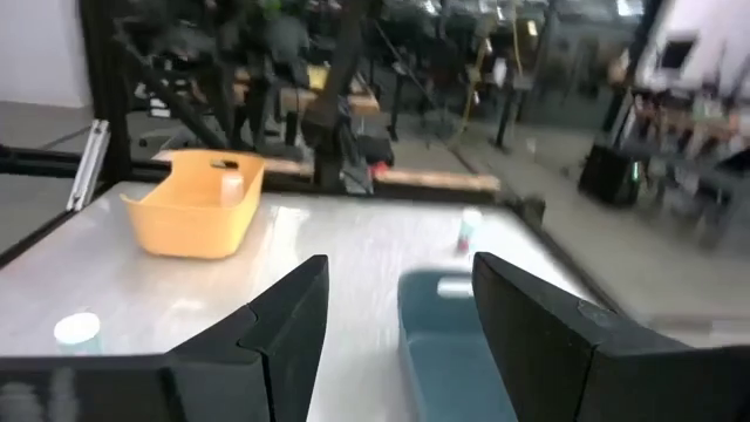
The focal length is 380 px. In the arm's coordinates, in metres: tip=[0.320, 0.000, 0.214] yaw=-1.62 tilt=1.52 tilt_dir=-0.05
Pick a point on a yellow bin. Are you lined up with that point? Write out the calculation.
Yellow bin: pixel (189, 226)
Where the gripper would land if lowered straight down: below the picture
Offset right in the picture ≈ -0.207 m
Offset up in the picture ≈ 0.305 m
Picture right, in the arm's axes = (cos(yaw), sin(yaw)) = (cos(-1.62), sin(-1.62)) = (-0.049, -0.999)
Picture up, in the arm's axes = (-sin(yaw), cos(yaw)) = (0.999, -0.049)
Move = offset right * picture right + offset up * picture up = -0.207 * (-0.049, -0.999) + 0.305 * (0.999, -0.049) = (0.315, 0.192) m
Goal = tip + move = (0.320, 0.000) + (0.315, 0.192) = (0.635, 0.192) m
Distance to move = sqrt(0.315^2 + 0.192^2) = 0.369 m
Lined up (within 0.02 m)? 0.369 >= 0.02, so no
